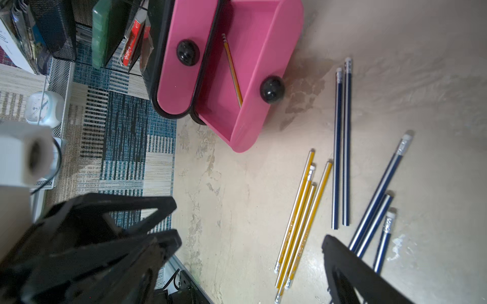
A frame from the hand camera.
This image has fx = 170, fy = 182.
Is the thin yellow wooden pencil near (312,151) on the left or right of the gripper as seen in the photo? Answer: Right.
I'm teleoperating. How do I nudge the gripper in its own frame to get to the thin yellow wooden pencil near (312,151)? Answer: Right: 10.0 cm, then down: 2.2 cm, then forward: 15.7 cm.
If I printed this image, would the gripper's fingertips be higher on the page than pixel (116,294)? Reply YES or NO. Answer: YES.
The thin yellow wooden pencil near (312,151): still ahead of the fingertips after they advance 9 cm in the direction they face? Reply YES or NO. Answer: YES.
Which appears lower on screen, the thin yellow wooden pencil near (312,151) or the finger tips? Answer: The finger tips.
